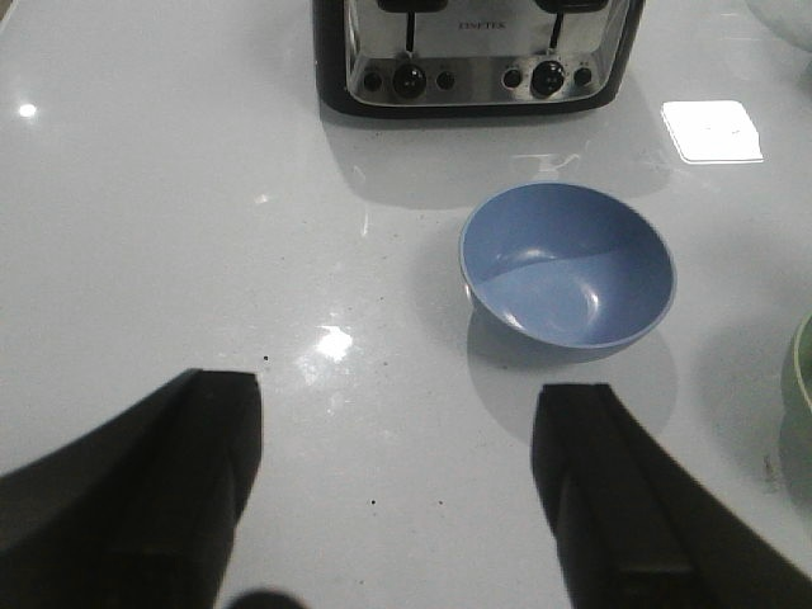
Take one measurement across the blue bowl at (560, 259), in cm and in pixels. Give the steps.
True span ≈ 13.4 cm
Opposite edges: (470, 217), (664, 314)
Span in pixels = sqrt((664 - 470)^2 + (314 - 217)^2) = 217 px
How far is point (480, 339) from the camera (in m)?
0.421
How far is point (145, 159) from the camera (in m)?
0.517
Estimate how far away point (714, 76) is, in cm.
60.8
